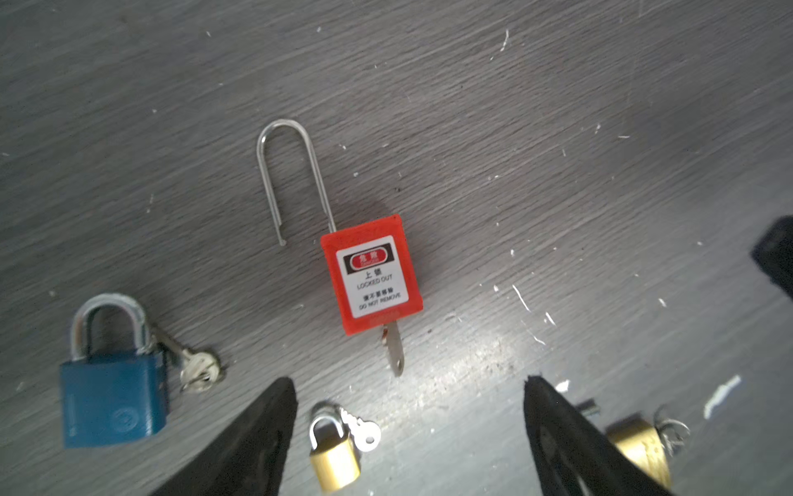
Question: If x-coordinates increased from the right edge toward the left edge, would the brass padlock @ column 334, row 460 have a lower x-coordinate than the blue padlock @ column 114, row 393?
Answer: yes

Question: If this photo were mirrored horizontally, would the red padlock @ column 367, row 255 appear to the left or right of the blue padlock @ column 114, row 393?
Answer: left

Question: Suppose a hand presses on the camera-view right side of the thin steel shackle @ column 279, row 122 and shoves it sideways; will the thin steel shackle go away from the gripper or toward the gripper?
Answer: away from the gripper

